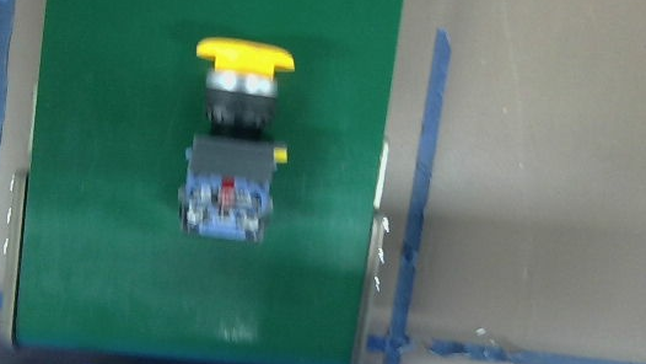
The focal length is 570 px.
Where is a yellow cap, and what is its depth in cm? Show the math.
Pixel: (232, 54)
Endpoints: (196, 49), (293, 65)
Size in pixels = √((293 - 196)² + (65 - 49)²) = 98 px
Physical size ≈ 4.2 cm
Depth = focal length · physical size / size in pixels = 570 · 4.2 / 98 = 24.4 cm
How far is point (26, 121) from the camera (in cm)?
30.8
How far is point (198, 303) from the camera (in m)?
0.251
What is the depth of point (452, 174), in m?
0.328
